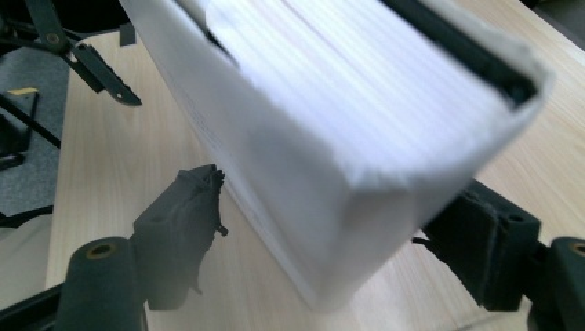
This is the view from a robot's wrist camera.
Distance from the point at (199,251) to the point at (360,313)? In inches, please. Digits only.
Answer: 7.1
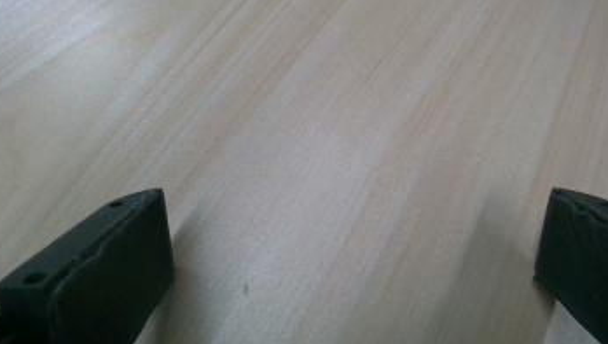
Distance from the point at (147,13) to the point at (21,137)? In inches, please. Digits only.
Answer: 2.4
